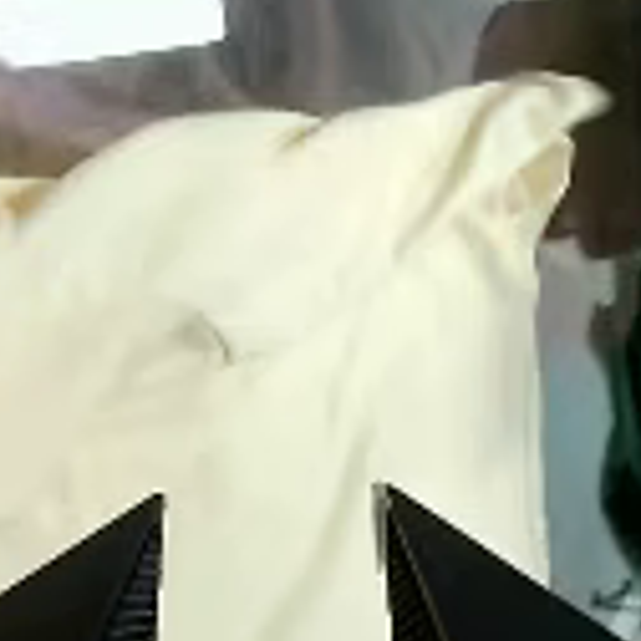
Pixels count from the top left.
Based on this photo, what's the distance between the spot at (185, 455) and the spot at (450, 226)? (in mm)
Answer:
approximately 290 mm
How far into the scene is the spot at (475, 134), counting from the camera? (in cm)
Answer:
approximately 71 cm
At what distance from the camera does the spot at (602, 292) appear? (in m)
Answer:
approximately 1.00 m
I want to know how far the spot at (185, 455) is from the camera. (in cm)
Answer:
approximately 47 cm
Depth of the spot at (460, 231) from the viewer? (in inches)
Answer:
approximately 28 in
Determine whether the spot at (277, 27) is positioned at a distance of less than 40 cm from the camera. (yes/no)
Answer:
no
